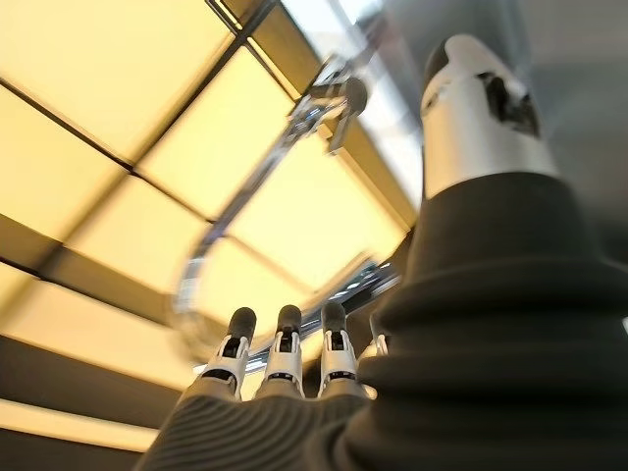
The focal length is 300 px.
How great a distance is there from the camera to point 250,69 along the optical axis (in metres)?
0.395

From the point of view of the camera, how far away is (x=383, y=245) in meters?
0.663

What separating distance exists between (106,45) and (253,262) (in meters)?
0.348

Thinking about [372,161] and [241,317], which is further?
[372,161]

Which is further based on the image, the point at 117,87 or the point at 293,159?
the point at 293,159

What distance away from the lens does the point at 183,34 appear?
35.0 cm

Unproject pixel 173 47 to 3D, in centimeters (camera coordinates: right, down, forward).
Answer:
(-15.6, -22.2, 35.0)

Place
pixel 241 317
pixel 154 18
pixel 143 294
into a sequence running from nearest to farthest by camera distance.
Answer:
pixel 241 317, pixel 154 18, pixel 143 294

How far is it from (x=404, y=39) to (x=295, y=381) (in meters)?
0.402

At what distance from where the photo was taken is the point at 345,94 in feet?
1.096

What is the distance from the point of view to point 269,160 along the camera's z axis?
0.361m

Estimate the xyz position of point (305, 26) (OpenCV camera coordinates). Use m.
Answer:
(-0.002, -0.260, 0.370)

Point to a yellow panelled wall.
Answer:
(108, 107)

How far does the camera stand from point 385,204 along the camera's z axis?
2.002ft

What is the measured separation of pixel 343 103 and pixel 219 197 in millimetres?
219

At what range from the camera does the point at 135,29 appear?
0.329m

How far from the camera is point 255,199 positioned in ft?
1.575

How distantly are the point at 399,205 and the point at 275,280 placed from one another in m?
0.295
